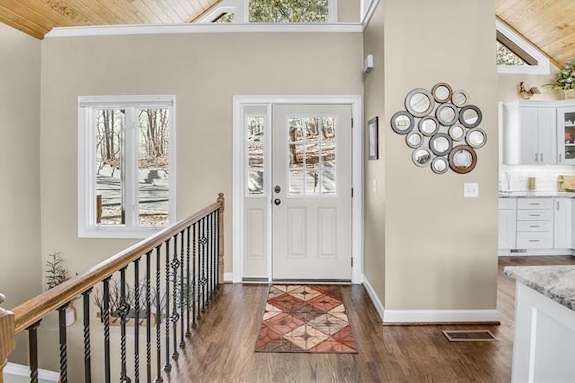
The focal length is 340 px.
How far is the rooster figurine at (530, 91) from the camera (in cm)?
497.3
